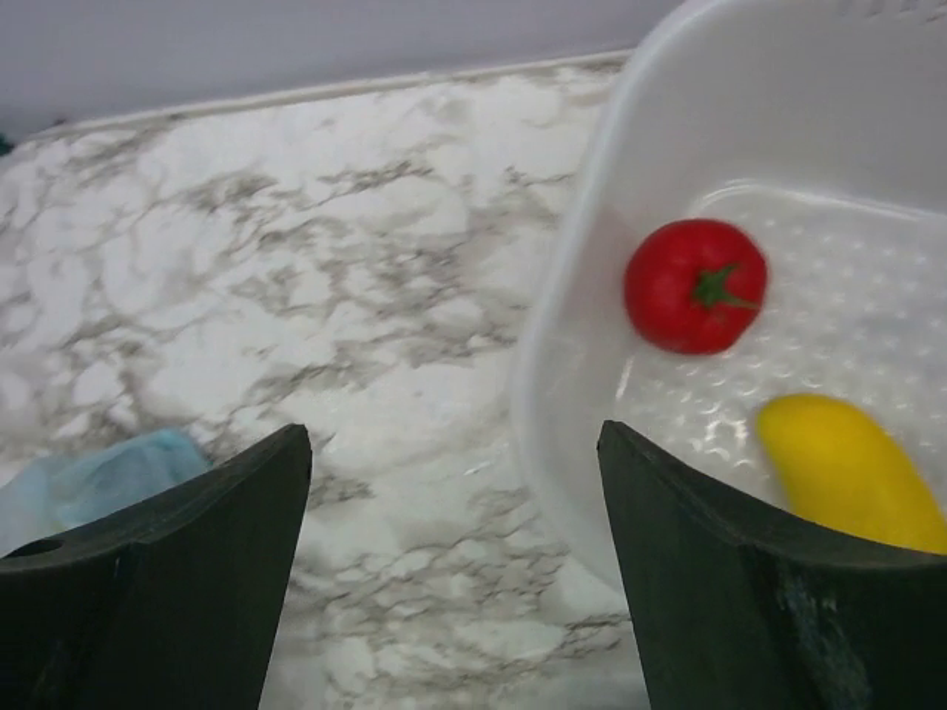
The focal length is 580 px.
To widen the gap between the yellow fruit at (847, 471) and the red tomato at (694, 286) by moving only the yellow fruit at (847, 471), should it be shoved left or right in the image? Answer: Right
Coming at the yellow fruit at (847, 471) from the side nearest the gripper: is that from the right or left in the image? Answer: Left
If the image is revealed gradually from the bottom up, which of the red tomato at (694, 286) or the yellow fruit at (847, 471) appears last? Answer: The red tomato
